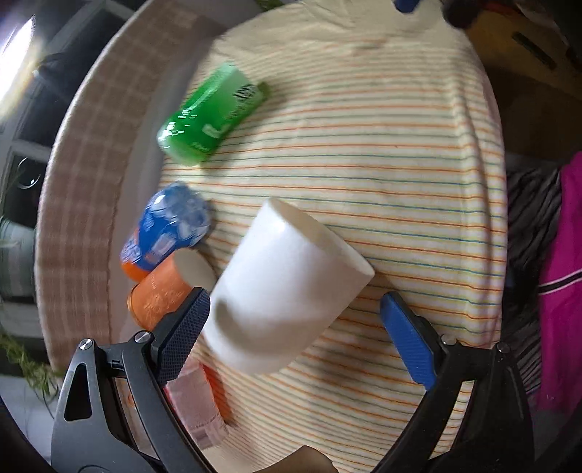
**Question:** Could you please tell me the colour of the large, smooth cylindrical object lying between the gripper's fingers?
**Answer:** It is white.

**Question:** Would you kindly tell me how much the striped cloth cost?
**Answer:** Sorry, the photo can't show that.

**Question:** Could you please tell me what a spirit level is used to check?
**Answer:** A spirit level is used to check whether a surface is perfectly horizontal or vertical.

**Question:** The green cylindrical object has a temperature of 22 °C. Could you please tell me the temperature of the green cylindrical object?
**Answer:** 22 °C.

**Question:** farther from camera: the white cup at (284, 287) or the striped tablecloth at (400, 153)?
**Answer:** striped tablecloth

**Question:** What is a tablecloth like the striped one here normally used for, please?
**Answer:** Covering and protecting a table.

